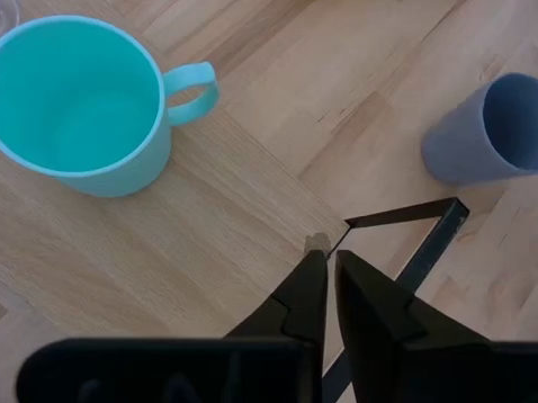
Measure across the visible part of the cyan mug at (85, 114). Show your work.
True span ≈ 8.6 cm
Edges: (60, 181), (118, 30)
Span in pixels = √((118 - 60)² + (181 - 30)²) = 162 px
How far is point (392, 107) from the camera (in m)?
0.389
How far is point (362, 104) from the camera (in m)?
0.381
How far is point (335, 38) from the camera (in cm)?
38.1
